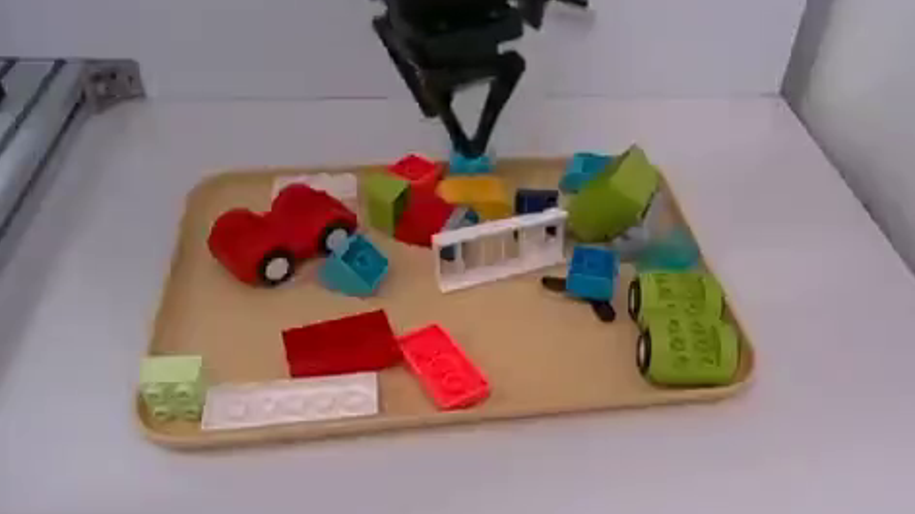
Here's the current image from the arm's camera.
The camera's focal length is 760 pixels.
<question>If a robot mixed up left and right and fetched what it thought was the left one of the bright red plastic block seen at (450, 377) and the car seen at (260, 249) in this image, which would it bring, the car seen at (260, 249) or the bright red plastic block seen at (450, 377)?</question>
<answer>the bright red plastic block</answer>
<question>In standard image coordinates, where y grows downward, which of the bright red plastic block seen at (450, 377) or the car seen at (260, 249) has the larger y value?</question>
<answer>the bright red plastic block</answer>
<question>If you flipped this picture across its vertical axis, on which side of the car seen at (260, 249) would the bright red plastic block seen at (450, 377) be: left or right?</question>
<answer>left</answer>
